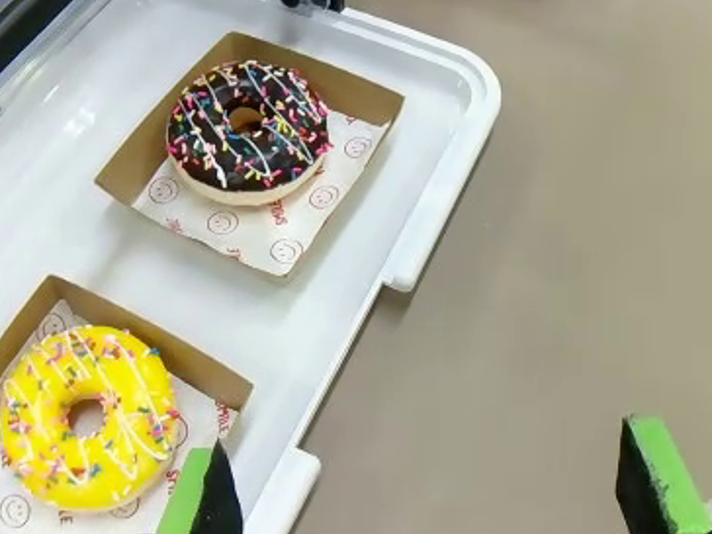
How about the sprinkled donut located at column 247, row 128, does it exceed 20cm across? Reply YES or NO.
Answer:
NO.
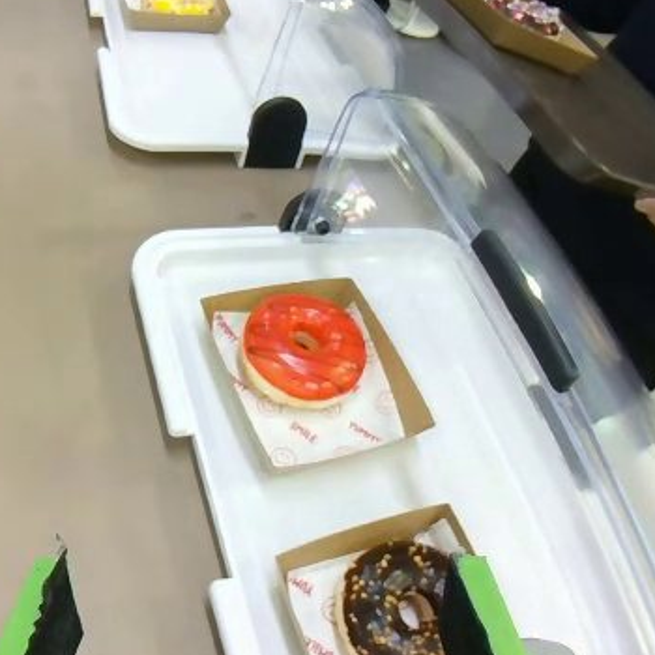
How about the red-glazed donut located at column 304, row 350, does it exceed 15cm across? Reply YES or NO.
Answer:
NO.
